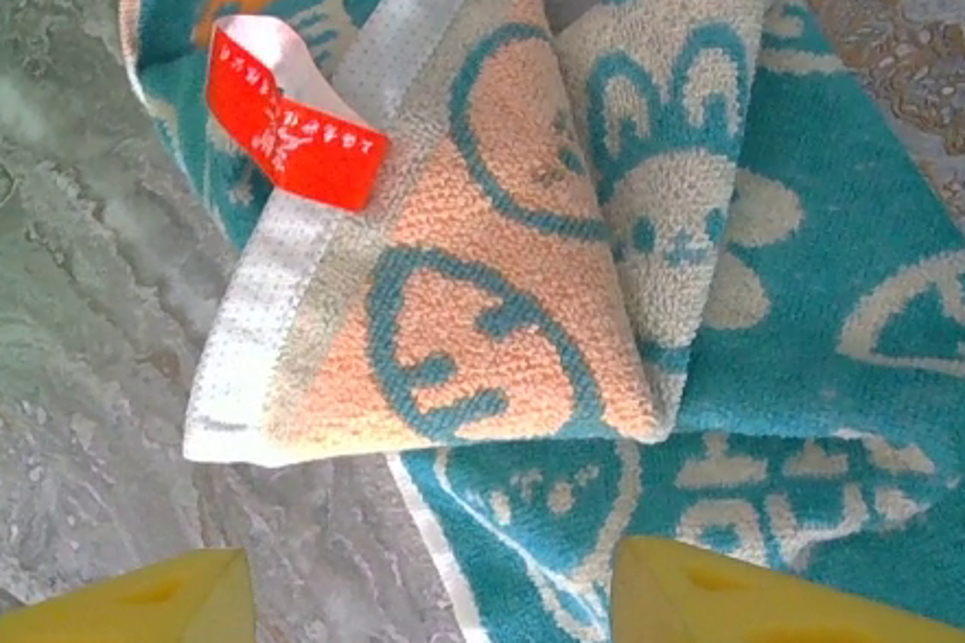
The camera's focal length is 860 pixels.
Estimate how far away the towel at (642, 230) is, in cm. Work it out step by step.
Real size ≈ 14.8 cm
Opposite edges: (227, 300), (924, 183)
Apparent size = √((924 - 227)² + (300 - 183)²) = 707 px
Distance = focal length · real size / apparent size = 860 · 14.8 / 707 = 18.0 cm
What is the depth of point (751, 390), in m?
0.179
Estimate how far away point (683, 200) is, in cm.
18.0
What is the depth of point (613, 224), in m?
0.185
